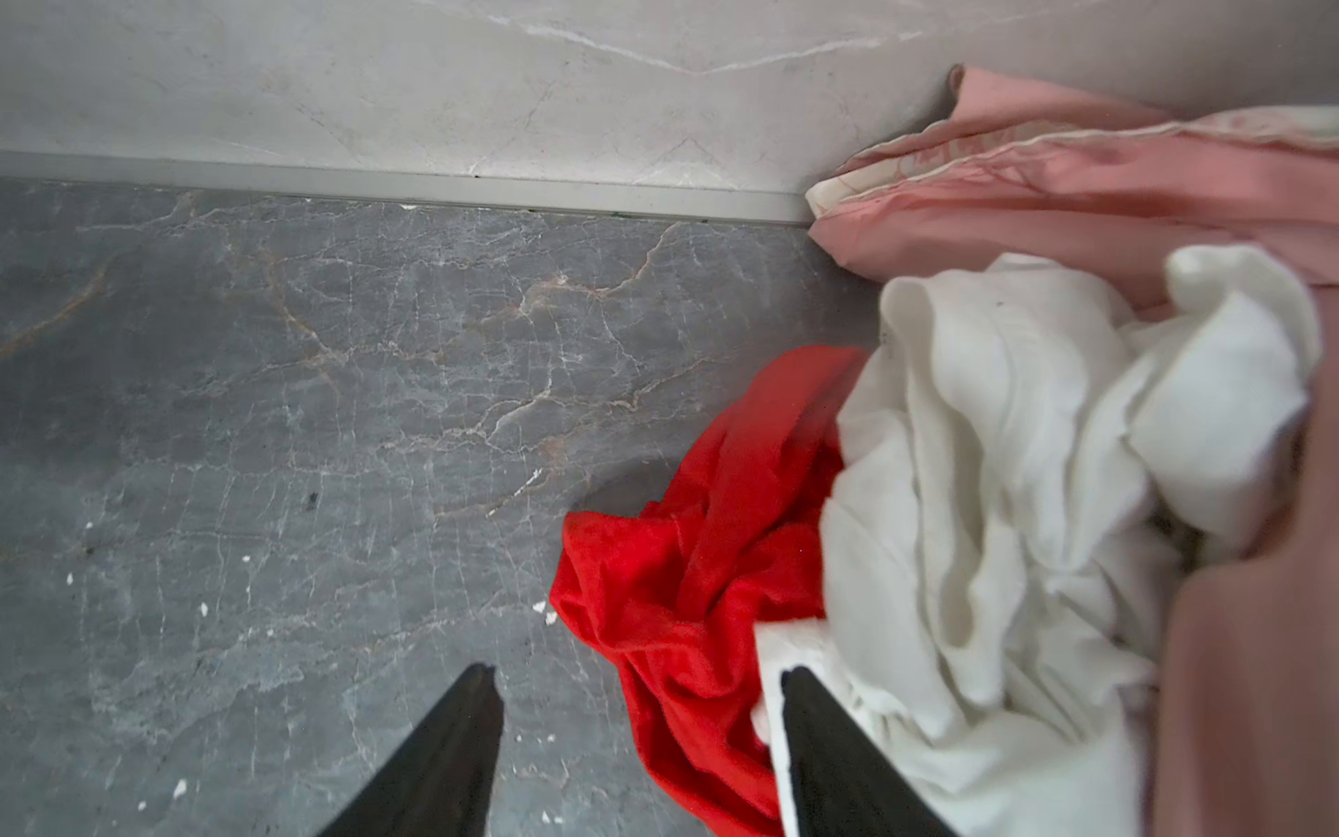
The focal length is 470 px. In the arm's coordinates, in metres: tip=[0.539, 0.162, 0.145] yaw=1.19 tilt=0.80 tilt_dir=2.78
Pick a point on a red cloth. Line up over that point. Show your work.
Red cloth: pixel (667, 582)
Where the gripper would land: (641, 647)
Gap right in the image ≈ 0.010 m
Gap up in the image ≈ 0.020 m
Image right, in the arm's axes = (cos(yaw), sin(yaw)) = (cos(1.19), sin(1.19)) = (0.372, 0.928)
Image up, in the arm's axes = (-sin(yaw), cos(yaw)) = (-0.928, 0.372)
Move = gap right × image right + gap up × image up = 0.010 × (0.372, 0.928) + 0.020 × (-0.928, 0.372) = (-0.015, 0.017) m
New position = tip + move = (0.539, 0.162) + (-0.015, 0.017) = (0.524, 0.179) m
Length of the move = √((-0.015)² + 0.017²) = 0.023 m
Lined up already (within 0.02 m)? 0.023 ≥ 0.02, so no
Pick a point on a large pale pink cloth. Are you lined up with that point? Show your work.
Large pale pink cloth: pixel (1067, 176)
Where the gripper would land: (641, 647)
Gap right in the image ≈ 0.157 m
Gap up in the image ≈ 0.151 m
Image right, in the arm's axes = (cos(yaw), sin(yaw)) = (cos(1.19), sin(1.19)) = (0.372, 0.928)
Image up, in the arm's axes = (-sin(yaw), cos(yaw)) = (-0.928, 0.372)
Move = gap right × image right + gap up × image up = 0.157 × (0.372, 0.928) + 0.151 × (-0.928, 0.372) = (-0.082, 0.202) m
New position = tip + move = (0.539, 0.162) + (-0.082, 0.202) = (0.457, 0.364) m
Length of the move = √((-0.082)² + 0.202²) = 0.218 m
Lined up (within 0.02 m)? 0.218 ≥ 0.02, so no
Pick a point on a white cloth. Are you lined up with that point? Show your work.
White cloth: pixel (1029, 413)
Where the gripper would land: (641, 647)
Gap right in the image ≈ 0.105 m
Gap up in the image ≈ 0.059 m
Image right, in the arm's axes = (cos(yaw), sin(yaw)) = (cos(1.19), sin(1.19)) = (0.372, 0.928)
Image up, in the arm's axes = (-sin(yaw), cos(yaw)) = (-0.928, 0.372)
Move = gap right × image right + gap up × image up = 0.105 × (0.372, 0.928) + 0.059 × (-0.928, 0.372) = (-0.016, 0.119) m
New position = tip + move = (0.539, 0.162) + (-0.016, 0.119) = (0.523, 0.281) m
Length of the move = √((-0.016)² + 0.119²) = 0.120 m
Lined up (within 0.02 m)? 0.120 ≥ 0.02, so no
